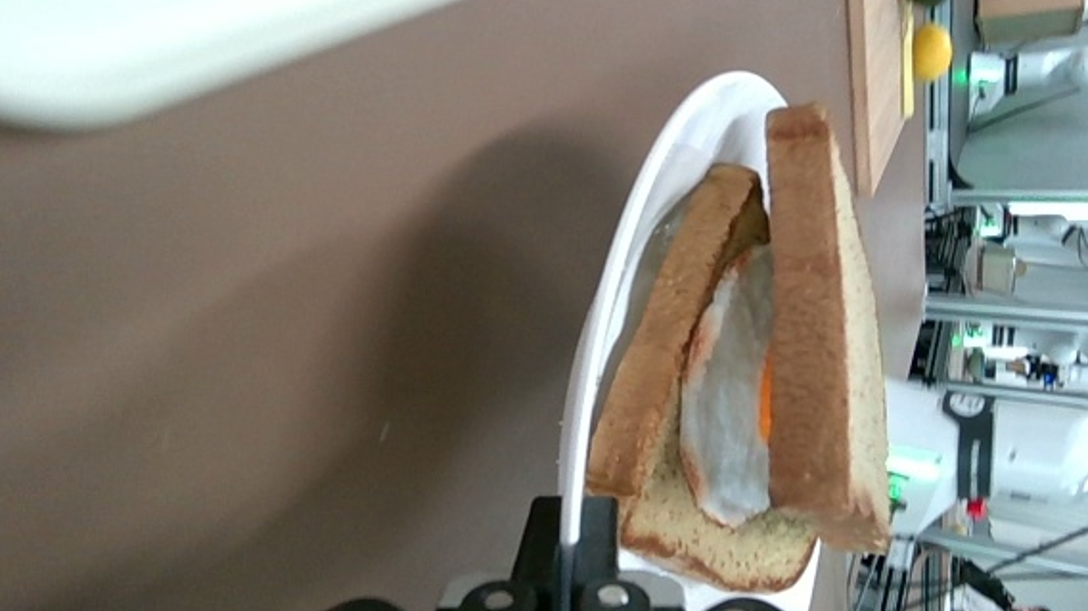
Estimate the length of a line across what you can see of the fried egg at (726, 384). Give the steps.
True span: about 7.0 cm
Endpoints: (725, 523), (727, 271)
Span in pixels = sqrt((727 - 725)^2 + (523 - 271)^2) = 252 px
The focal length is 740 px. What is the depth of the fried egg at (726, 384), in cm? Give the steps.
Distance = focal length * true span / span in pixels = 740 * 7.0 / 252 = 20.6 cm
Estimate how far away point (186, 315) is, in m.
0.16
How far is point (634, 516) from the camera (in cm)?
18.4
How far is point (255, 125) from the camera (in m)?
0.17
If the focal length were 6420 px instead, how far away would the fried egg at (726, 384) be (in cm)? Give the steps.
Distance = focal length * true span / span in pixels = 6420 * 7.0 / 252 = 178.3 cm
